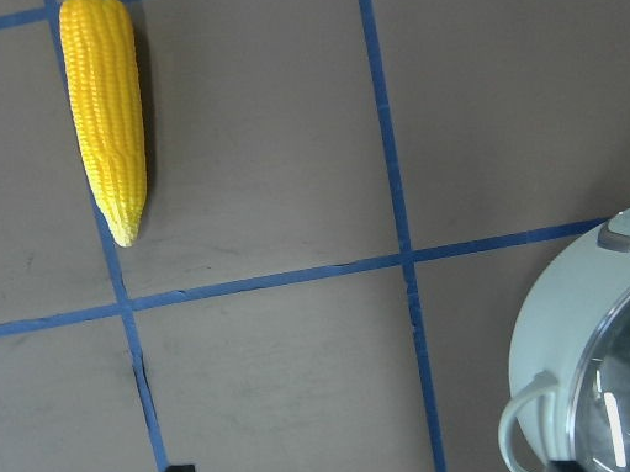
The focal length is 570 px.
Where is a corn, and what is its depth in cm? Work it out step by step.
Location: (95, 28)
Endpoints: (76, 124), (141, 116)
Size in pixels = √((141 - 76)² + (124 - 116)²) = 65 px
Real size ≈ 4.6 cm
Distance from the camera = focal length · real size / size in pixels = 570 · 4.6 / 65 = 40.3 cm
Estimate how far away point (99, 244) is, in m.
0.474
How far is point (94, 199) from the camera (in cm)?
46.8
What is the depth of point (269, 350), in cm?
48.3
